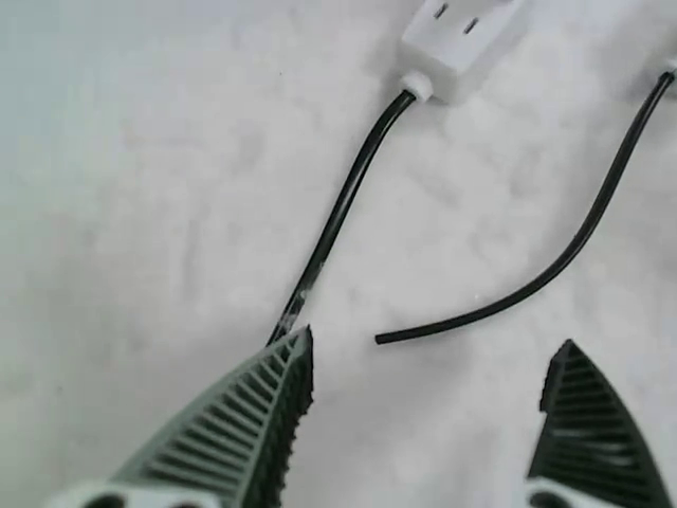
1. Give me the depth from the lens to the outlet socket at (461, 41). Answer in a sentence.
Relative to the camera, the outlet socket at (461, 41) sits at a depth of 145 millimeters.
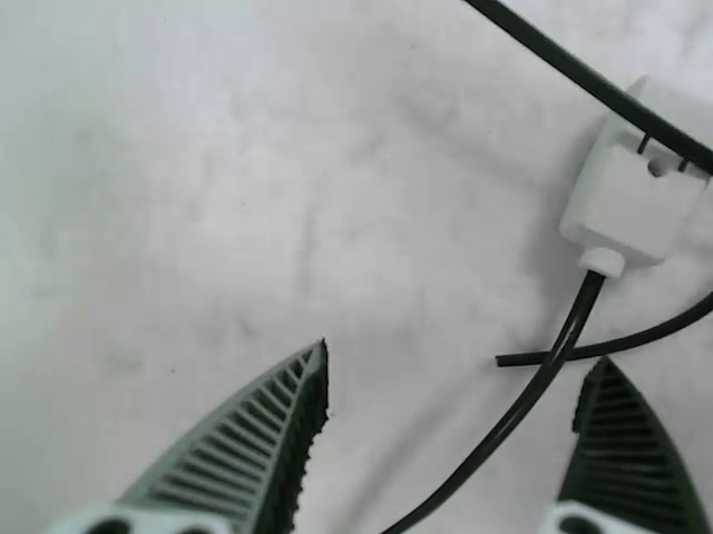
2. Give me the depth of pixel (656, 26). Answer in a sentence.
Relative to the camera, pixel (656, 26) sits at a depth of 143 millimeters.
